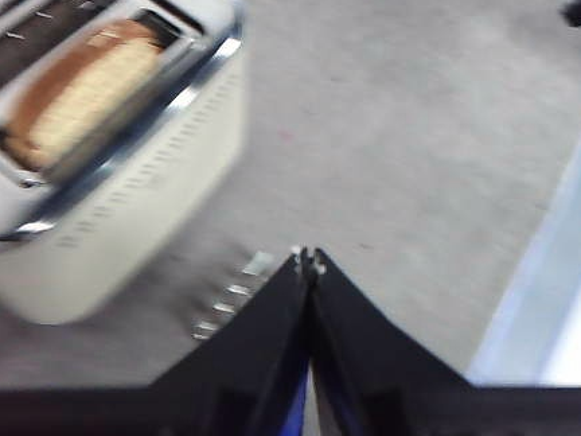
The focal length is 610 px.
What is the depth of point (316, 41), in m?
0.672
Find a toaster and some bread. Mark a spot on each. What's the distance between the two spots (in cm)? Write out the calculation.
Toaster: pixel (51, 238), depth ≈ 36.2 cm
Bread: pixel (93, 78), depth ≈ 34.9 cm
Gap across the image ≈ 9.8 cm
Depth gap = 36.2 - 34.9 = 1.3 cm
Distance = √(gap across the image² + depth gap²) = √(9.8² + 1.3²) = 9.9 cm
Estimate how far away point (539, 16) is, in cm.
73.0
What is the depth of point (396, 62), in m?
0.669
